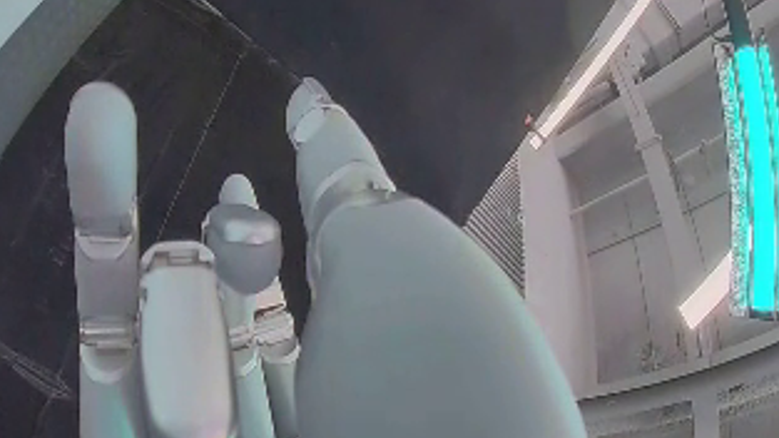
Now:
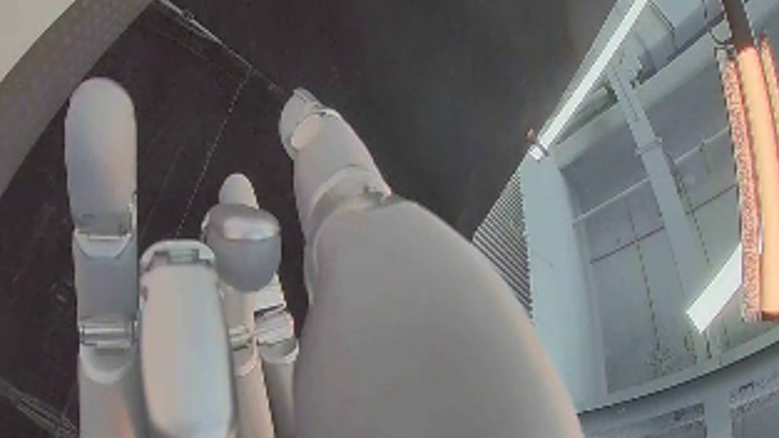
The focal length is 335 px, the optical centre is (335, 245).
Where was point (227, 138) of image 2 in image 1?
[225, 109]
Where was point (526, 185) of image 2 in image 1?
[524, 173]
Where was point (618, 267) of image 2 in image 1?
[613, 261]
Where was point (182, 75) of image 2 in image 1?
[182, 46]
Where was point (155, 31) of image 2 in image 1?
[155, 0]
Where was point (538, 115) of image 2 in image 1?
[538, 104]
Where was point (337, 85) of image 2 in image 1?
[335, 61]
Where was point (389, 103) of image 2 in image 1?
[387, 82]
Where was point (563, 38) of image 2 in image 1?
[564, 27]
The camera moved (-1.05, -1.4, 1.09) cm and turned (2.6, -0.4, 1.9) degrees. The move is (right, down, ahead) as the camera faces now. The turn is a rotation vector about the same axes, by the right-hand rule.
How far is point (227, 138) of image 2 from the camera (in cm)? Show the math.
Same point in image 1: (225, 109)
Lens distortion: too large to triangulate
Depth ≈ 78.6 cm
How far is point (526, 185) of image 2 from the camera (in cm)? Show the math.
Same point in image 1: (524, 173)
Lens distortion: too large to triangulate
Depth ≈ 207.5 cm
